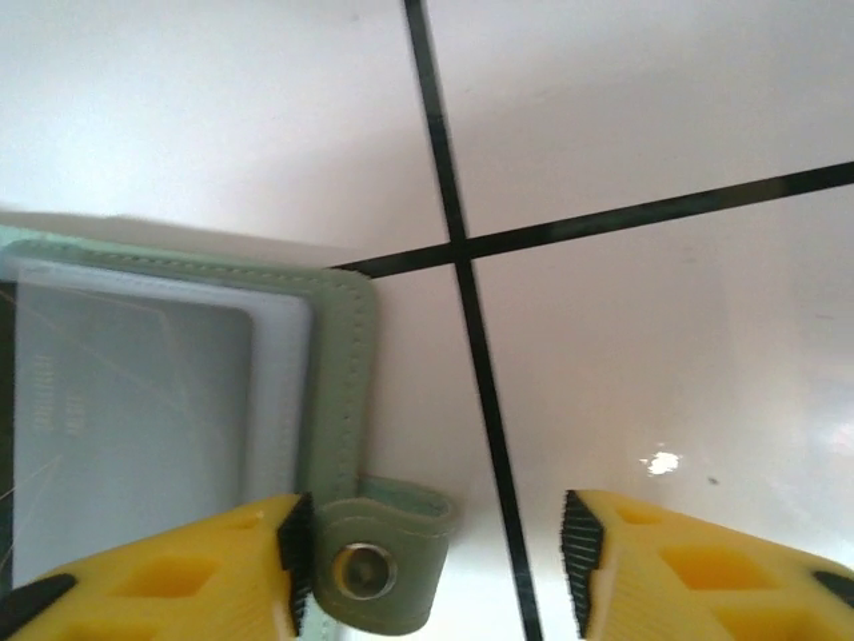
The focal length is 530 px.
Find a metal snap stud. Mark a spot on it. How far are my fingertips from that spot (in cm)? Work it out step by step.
Where the fingertips would meet: pixel (438, 520), depth ≈ 9.3 cm
Metal snap stud: pixel (366, 568), depth ≈ 9.7 cm
Ahead = object depth - fingertip depth = 9.7 - 9.3 = 0.4 cm
Right of the fingertips ≈ -1.3 cm
Down from the fingertips ≈ 1.0 cm
Distance = √(ahead² + right² + down²) = √(0.4² + (-1.3)² + 1.0²) = 1.7 cm
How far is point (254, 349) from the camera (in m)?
0.101
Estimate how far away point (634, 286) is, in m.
0.100
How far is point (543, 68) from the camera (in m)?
0.095
